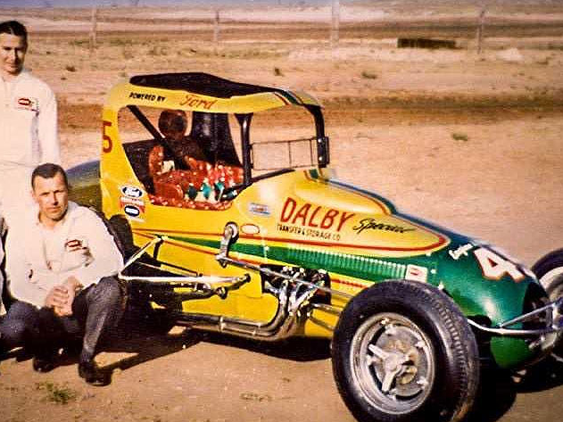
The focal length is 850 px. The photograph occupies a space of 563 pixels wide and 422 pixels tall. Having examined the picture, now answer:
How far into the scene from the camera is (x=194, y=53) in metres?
34.7

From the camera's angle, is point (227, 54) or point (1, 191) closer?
point (1, 191)

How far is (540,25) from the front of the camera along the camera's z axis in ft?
251

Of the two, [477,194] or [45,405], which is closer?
[45,405]

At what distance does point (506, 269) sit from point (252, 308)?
1.93 metres

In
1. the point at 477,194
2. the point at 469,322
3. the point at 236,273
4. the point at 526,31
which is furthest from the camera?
the point at 526,31

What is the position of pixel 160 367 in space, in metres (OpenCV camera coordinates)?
(-0.97, 1.25, 6.79)

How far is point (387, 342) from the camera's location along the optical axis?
5735mm

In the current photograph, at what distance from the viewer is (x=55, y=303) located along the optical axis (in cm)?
623

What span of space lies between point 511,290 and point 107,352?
3284 mm

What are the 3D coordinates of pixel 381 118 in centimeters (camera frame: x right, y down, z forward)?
(235, -219, 2028)

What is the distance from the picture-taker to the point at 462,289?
594 cm

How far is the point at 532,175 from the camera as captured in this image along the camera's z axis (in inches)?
576

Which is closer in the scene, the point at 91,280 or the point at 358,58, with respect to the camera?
the point at 91,280

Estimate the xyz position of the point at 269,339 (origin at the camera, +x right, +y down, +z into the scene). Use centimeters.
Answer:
(-9, 97, 647)

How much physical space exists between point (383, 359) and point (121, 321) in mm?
2981

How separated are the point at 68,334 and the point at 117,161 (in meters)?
1.65

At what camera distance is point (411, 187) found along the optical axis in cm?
1333

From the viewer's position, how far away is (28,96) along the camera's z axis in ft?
23.4

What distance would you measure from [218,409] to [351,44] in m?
38.9

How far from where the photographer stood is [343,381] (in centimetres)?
570

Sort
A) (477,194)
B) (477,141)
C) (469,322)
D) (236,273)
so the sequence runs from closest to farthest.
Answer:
(469,322) < (236,273) < (477,194) < (477,141)

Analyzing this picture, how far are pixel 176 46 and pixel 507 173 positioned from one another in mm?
28201
